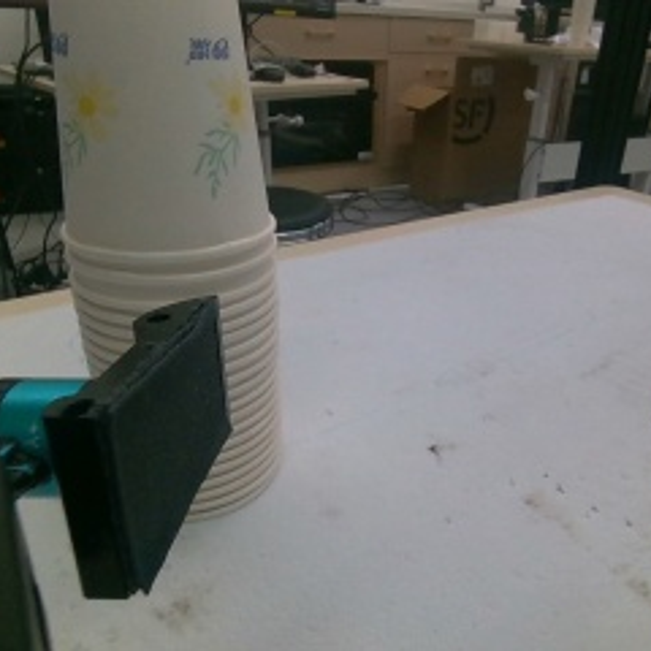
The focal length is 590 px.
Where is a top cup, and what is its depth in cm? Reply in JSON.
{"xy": [164, 183], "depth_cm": 17.5}
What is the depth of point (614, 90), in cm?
137.7
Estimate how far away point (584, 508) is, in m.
0.248
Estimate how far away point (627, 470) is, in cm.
27.2
